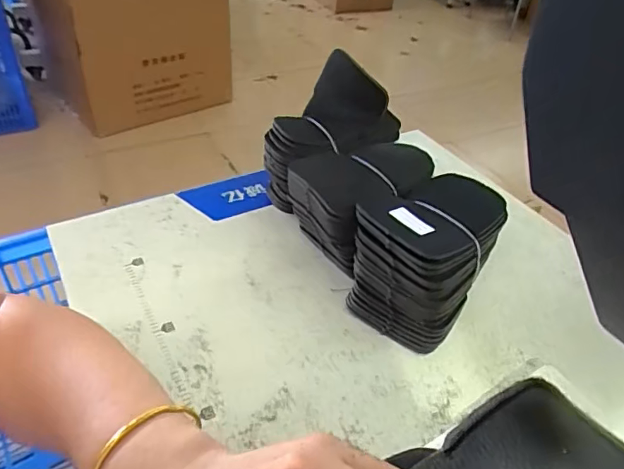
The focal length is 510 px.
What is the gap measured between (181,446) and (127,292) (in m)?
0.31

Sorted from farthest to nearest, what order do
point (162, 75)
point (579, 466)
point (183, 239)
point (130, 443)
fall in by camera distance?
point (162, 75) → point (183, 239) → point (130, 443) → point (579, 466)

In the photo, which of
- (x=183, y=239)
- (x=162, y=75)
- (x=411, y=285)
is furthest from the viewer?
(x=162, y=75)

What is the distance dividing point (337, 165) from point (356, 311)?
155 mm

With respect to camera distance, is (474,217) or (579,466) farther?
(474,217)

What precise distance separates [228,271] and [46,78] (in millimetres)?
2236

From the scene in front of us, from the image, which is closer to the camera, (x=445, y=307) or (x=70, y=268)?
(x=445, y=307)

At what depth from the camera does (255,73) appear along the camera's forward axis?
100.61 inches

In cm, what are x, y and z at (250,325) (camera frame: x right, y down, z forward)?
(-5.7, 8.5, 47.6)

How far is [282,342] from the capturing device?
1.532 feet

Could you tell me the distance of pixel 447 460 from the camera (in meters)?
0.21

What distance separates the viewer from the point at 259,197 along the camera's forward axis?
633 millimetres

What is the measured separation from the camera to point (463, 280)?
1.450 feet

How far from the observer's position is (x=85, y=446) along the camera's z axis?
0.24 meters

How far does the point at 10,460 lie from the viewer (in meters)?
0.88

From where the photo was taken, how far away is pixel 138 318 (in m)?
0.48

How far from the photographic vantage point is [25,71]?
236.5cm

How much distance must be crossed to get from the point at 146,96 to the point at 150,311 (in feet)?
6.11

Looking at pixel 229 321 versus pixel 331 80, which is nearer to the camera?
pixel 229 321

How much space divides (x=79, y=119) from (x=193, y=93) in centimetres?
49.6

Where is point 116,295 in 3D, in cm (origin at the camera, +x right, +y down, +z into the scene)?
(-19.0, 6.0, 49.6)

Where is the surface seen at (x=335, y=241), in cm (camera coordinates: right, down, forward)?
(2.3, 0.7, 49.5)

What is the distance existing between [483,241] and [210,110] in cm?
199.6
